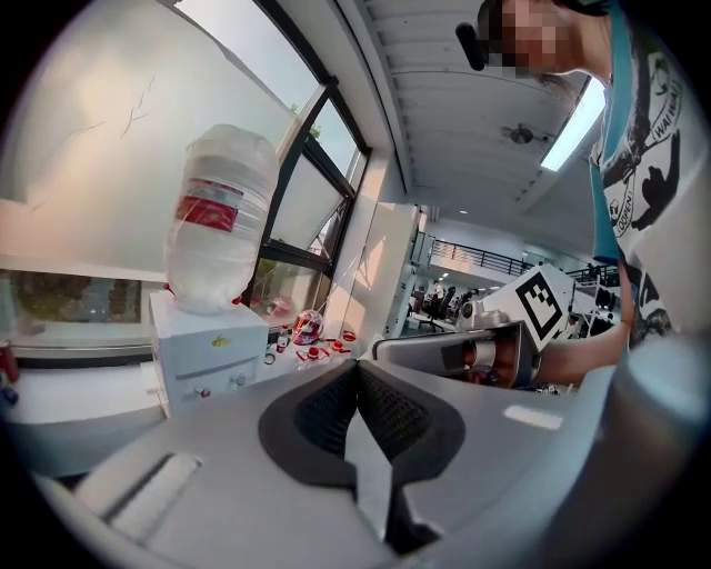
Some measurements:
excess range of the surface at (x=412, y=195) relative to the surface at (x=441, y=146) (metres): 1.10
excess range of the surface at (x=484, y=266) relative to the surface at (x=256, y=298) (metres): 4.45
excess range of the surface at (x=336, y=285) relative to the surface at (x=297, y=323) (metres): 0.37
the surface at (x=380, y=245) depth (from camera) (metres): 1.57
